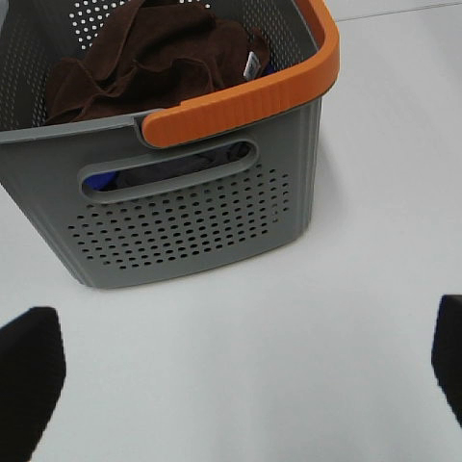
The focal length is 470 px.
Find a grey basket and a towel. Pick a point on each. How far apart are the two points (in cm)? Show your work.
Grey basket: pixel (237, 101), depth ≈ 28.4 cm
Towel: pixel (156, 57), depth ≈ 56.2 cm
Gap across the image ≈ 15.2 cm
Depth gap = 56.2 - 28.4 = 27.8 cm
Straight-line distance = √(gap across the image² + depth gap²) = √(15.2² + 27.8²) = 31.7 cm
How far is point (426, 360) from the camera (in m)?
0.109
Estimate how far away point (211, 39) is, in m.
0.546
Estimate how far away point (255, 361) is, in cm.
37.5
